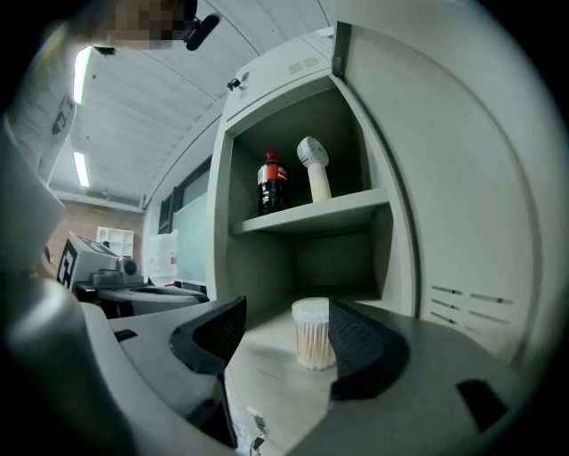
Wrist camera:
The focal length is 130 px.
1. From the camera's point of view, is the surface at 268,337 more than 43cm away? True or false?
False.
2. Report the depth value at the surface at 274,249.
Maybe 42.4cm.
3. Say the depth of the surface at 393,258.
Roughly 17.5cm.
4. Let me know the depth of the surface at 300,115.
Around 25.2cm.
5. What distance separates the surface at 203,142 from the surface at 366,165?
Approximately 216.2cm.
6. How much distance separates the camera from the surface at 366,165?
Depth: 25.1cm.
